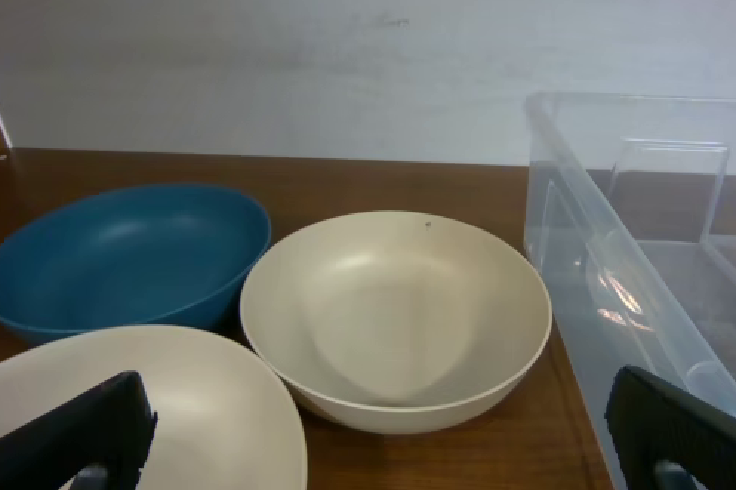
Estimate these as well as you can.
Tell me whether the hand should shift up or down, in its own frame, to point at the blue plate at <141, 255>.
down
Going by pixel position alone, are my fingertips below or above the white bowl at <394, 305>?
below
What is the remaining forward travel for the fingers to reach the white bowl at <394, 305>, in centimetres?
23.7
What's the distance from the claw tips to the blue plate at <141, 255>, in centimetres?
39.5
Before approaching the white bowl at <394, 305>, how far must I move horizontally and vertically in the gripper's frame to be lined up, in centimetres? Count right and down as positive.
[0.7, 14.7]
